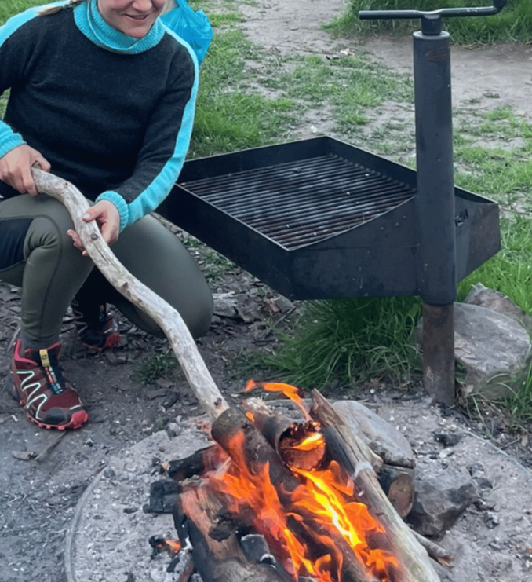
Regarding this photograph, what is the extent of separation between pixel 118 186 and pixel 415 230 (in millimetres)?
1018

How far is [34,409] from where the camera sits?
3229 mm

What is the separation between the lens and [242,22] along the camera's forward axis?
7.80 m

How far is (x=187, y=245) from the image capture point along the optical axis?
14.3 ft

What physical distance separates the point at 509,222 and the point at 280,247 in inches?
75.0

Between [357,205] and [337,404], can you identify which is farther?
[357,205]

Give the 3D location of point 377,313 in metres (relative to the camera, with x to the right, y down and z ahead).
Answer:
(0.38, 0.08, 3.31)

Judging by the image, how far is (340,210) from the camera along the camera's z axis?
11.1 feet

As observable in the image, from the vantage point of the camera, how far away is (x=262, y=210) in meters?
3.44

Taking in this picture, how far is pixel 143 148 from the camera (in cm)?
318

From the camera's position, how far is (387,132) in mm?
5625

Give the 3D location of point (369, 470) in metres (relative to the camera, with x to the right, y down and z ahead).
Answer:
(0.24, 0.41, 2.25)

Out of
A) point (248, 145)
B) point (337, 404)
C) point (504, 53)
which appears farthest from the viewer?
point (504, 53)

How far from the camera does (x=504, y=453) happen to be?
8.90ft

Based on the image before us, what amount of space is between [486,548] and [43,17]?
2.07 meters

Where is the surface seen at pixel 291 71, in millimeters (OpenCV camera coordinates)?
(174, -1495, 6661)

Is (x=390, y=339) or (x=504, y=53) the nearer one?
(x=390, y=339)

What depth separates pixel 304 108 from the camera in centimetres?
596

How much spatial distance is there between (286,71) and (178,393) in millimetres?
3792

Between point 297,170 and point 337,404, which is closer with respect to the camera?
point 337,404

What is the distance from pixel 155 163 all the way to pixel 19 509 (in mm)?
1138

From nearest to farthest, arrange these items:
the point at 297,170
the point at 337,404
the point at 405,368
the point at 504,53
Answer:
the point at 337,404 → the point at 405,368 → the point at 297,170 → the point at 504,53

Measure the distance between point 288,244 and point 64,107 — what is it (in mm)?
837
